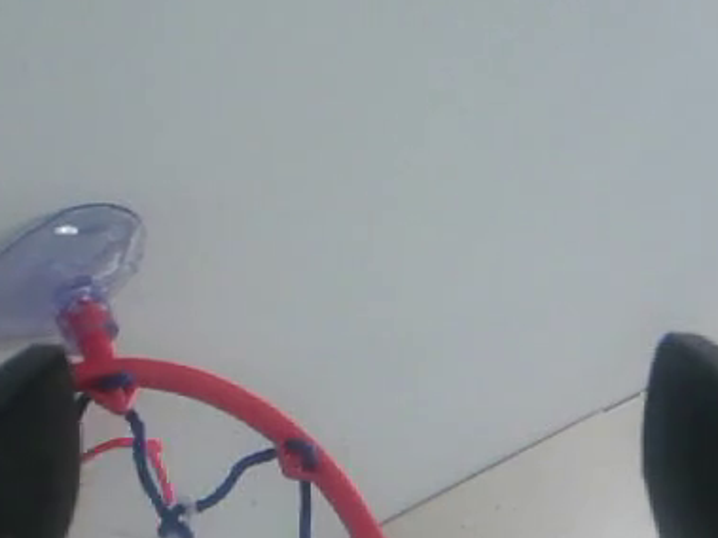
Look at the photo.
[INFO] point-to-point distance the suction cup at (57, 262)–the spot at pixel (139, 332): 0.043 meters
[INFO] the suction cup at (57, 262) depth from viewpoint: 0.188 meters
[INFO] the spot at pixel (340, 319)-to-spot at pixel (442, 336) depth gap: 0.078 meters
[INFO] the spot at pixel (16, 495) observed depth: 0.103 meters
